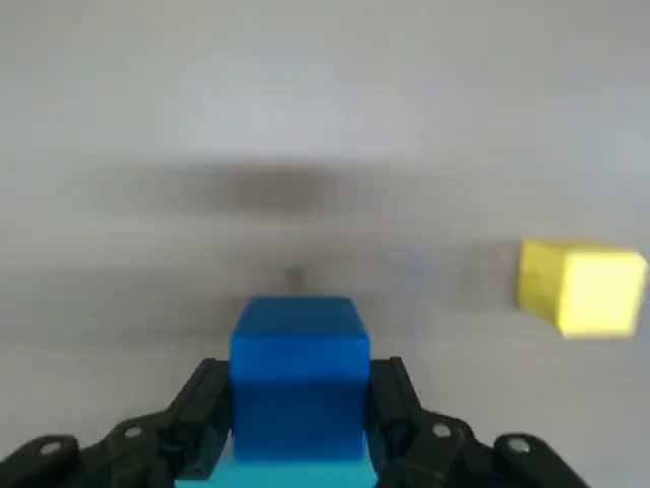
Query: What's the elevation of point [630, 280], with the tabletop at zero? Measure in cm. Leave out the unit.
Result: 4.8
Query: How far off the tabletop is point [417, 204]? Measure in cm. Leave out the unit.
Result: 0.0
